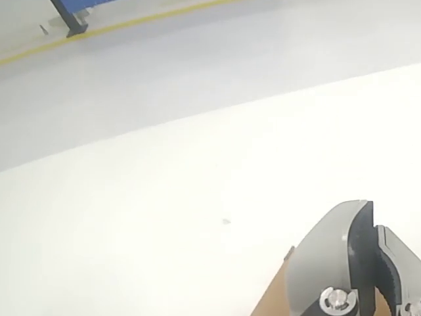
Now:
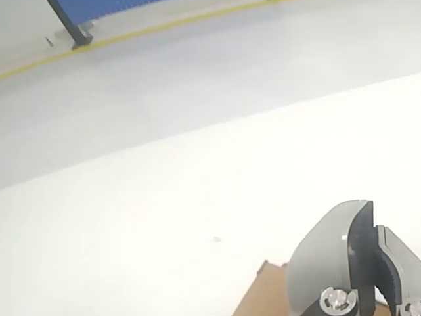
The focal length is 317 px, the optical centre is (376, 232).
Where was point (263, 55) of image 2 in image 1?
[262, 46]
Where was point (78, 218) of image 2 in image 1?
[82, 200]
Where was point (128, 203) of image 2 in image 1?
[133, 185]
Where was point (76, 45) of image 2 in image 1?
[71, 32]
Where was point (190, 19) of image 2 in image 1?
[187, 8]
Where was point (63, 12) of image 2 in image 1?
[58, 0]
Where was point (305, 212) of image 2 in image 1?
[313, 196]
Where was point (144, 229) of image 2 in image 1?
[150, 211]
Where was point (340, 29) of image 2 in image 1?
[340, 22]
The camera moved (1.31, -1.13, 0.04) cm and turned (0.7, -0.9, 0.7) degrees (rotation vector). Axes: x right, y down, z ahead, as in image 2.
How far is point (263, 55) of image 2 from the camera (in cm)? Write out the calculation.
Same point in image 1: (262, 46)
Lens distortion: too large to triangulate
Depth ≈ 189.1 cm
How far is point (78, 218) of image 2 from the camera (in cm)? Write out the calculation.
Same point in image 1: (82, 200)
Lens distortion: too large to triangulate
Depth ≈ 32.0 cm
